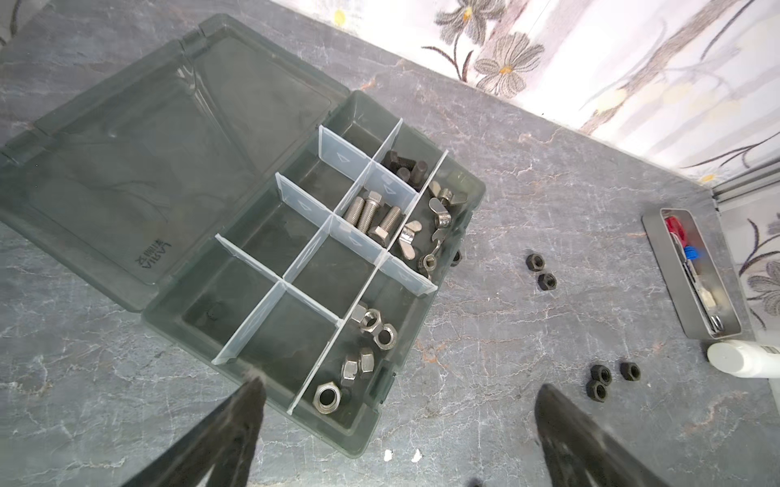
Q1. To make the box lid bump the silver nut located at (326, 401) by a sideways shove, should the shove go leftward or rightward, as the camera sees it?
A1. rightward

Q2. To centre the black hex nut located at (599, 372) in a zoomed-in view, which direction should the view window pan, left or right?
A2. right

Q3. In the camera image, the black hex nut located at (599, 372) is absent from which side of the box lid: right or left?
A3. left

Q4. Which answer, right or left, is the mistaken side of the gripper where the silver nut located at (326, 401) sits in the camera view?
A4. right

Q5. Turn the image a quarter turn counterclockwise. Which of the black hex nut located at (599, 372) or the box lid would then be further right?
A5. the black hex nut

